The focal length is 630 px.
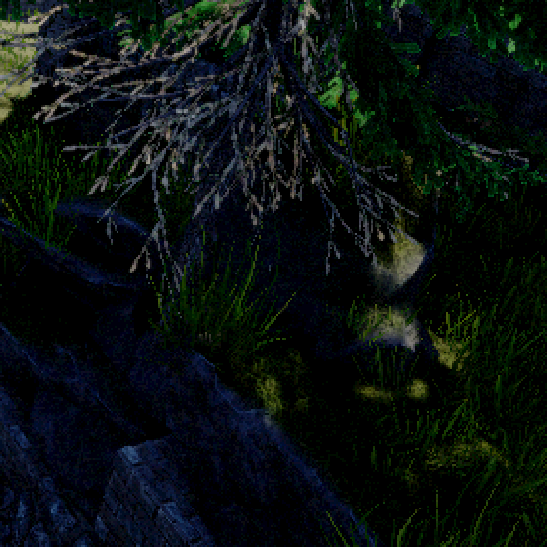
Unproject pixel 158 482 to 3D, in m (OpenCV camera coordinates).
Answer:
(-0.83, 1.52, 4.32)

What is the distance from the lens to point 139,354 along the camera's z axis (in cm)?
577

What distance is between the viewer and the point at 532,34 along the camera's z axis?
472 cm

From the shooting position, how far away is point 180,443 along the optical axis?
14.4ft

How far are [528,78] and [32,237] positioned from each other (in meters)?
7.49

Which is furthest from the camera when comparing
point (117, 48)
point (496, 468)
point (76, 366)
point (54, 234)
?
point (117, 48)

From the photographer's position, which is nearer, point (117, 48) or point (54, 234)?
point (54, 234)

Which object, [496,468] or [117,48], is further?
[117,48]

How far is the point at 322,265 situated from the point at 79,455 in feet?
9.11

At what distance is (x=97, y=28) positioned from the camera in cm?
1277

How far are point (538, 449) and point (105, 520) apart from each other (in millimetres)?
3280

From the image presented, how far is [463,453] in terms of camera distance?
4.19 metres

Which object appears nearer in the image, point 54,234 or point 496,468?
point 496,468

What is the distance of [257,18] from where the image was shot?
428 centimetres

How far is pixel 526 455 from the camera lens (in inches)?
159

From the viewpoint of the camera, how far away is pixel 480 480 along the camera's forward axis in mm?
3895

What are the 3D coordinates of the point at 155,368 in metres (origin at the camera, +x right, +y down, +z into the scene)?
(-1.06, 0.87, 5.53)

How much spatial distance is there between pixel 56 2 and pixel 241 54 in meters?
10.0

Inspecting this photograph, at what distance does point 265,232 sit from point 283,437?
6.81 ft

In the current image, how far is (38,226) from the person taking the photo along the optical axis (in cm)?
679

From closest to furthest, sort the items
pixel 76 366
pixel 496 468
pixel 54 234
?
1. pixel 496 468
2. pixel 76 366
3. pixel 54 234

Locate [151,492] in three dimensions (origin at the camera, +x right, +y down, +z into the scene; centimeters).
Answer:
(-87, 155, 421)

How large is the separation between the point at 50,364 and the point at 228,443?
8.76 ft
